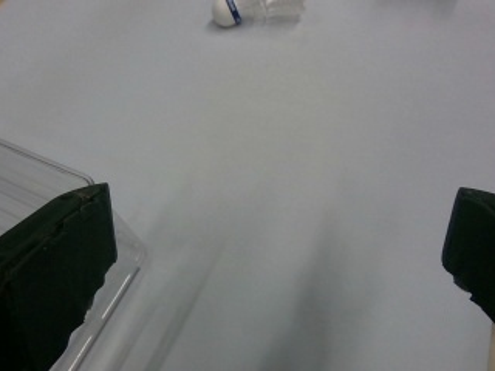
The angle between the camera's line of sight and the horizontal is 60°.
